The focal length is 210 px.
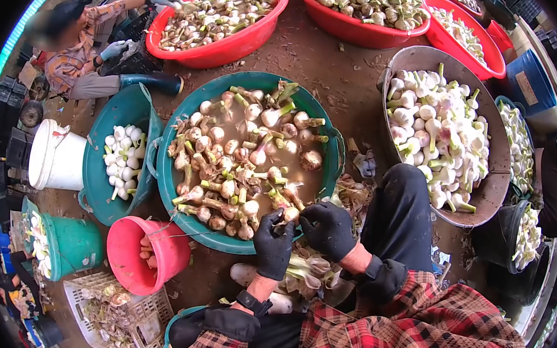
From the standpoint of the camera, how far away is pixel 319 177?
57.3 centimetres

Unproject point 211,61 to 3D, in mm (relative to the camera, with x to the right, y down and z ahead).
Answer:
(-286, -482, 747)

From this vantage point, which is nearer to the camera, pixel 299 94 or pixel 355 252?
pixel 355 252

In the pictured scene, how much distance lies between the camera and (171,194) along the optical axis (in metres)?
0.583

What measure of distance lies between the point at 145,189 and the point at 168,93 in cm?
45.6

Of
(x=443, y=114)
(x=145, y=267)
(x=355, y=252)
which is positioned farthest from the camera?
(x=145, y=267)

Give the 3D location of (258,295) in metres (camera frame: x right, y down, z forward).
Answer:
(-0.034, 0.201, 0.297)

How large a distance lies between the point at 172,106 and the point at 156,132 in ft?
0.862

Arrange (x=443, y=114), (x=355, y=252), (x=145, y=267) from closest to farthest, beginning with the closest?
(x=355, y=252) < (x=443, y=114) < (x=145, y=267)

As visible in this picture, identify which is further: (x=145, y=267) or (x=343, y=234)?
(x=145, y=267)

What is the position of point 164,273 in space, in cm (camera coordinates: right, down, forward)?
(-33.7, 28.7, 47.9)

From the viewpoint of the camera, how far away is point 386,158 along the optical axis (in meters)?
0.681

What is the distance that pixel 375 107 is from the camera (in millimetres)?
741

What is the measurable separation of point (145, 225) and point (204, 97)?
44.8cm

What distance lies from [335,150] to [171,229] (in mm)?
577

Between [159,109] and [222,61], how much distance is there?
35.6 centimetres

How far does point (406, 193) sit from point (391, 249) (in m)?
0.123

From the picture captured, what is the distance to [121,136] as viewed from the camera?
2.327ft

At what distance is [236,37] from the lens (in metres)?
0.617

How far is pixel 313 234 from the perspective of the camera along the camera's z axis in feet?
1.083

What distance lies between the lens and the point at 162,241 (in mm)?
512

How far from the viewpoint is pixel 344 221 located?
0.320m
